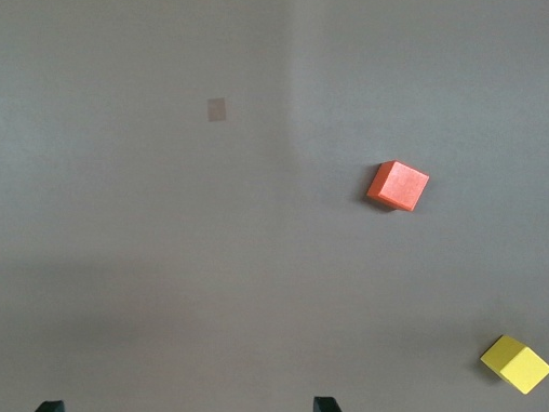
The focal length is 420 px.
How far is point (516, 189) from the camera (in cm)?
56.6
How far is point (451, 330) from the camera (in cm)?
59.5
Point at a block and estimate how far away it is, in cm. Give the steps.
Position in the image: (509, 357)
Edges: (502, 379), (529, 348)
Size in the image = sqrt((529 - 502)**2 + (379 - 348)**2) = 41 px
Actual size ~ 5.4 cm
Distance from the camera = focal length * actual size / size in the image = 420 * 5.4 / 41 = 55.3 cm
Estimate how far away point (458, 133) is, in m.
0.56
